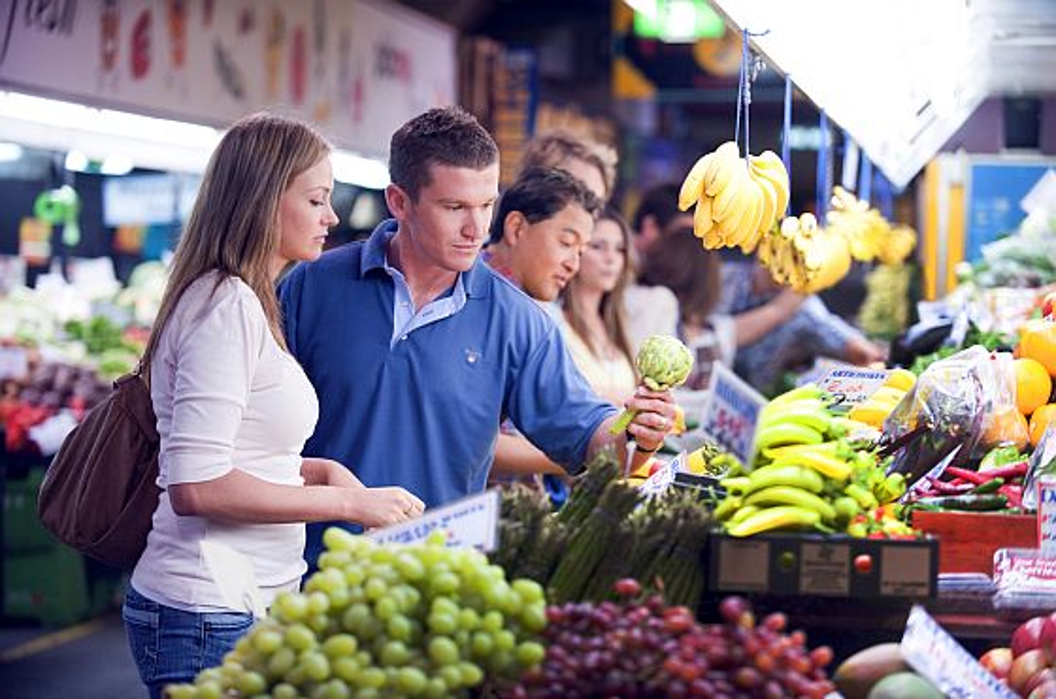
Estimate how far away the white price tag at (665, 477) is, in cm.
369.7
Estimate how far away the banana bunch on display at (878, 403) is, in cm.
454.7
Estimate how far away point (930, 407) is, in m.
3.947
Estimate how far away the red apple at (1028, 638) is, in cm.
312.5
